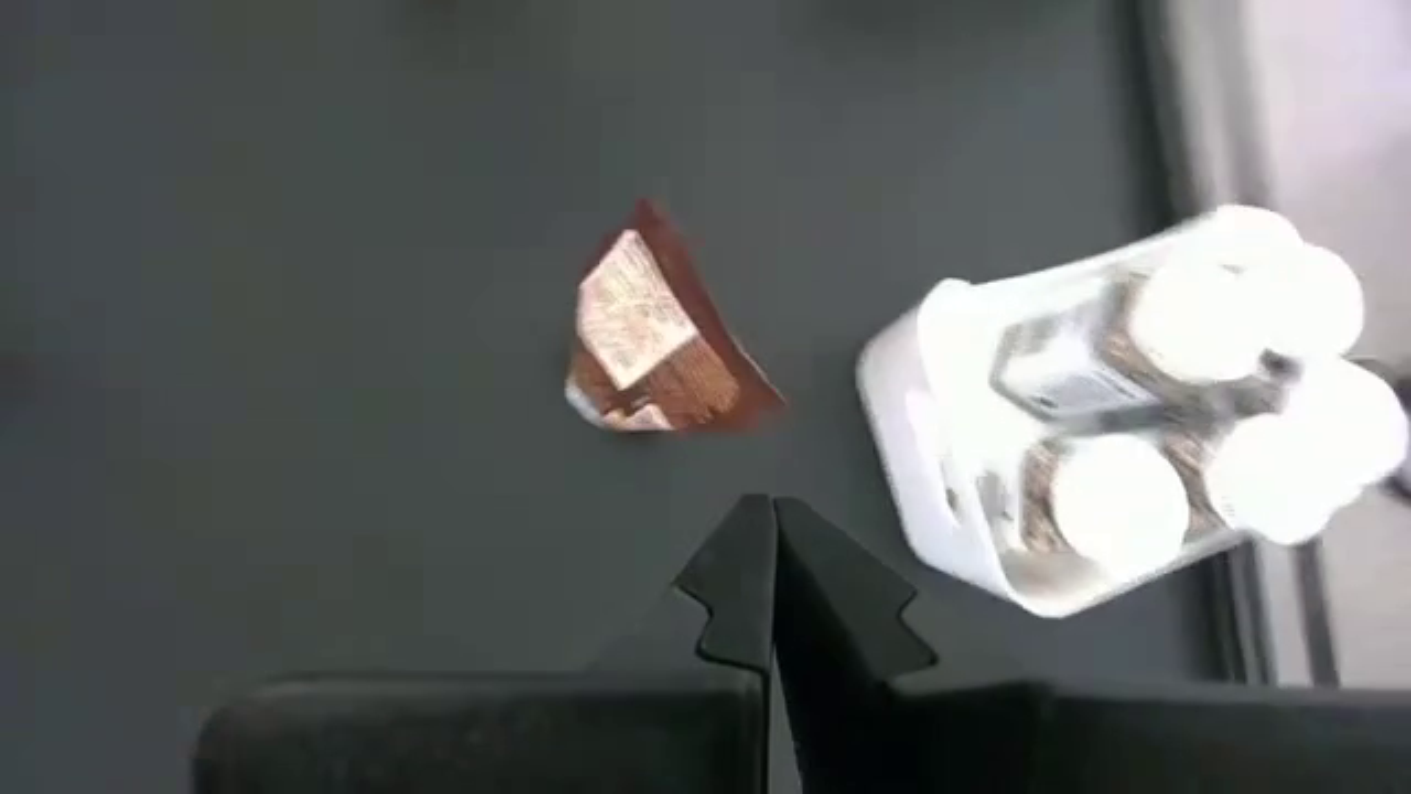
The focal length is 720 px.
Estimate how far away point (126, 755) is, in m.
0.28
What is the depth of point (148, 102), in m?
0.30
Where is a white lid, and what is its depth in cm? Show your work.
Position in the image: (1118, 503)
Edges: (1050, 503), (1187, 503)
Apparent size = 1187 − 1050 = 137 px
Physical size ≈ 4.9 cm
Depth = focal length × physical size ÷ apparent size = 720 × 4.9 ÷ 137 = 25.8 cm
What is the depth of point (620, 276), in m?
0.26
